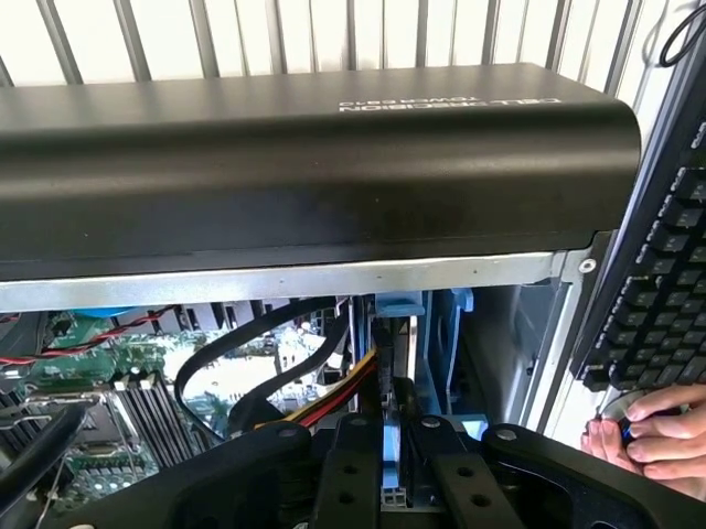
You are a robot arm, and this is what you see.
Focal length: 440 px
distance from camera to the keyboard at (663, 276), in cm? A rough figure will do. 31
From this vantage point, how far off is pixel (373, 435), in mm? 101
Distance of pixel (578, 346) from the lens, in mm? 385
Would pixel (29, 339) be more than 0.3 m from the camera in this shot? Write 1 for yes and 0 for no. 0
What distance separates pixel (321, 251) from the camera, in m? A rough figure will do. 0.12
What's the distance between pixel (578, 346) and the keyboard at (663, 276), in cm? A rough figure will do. 10
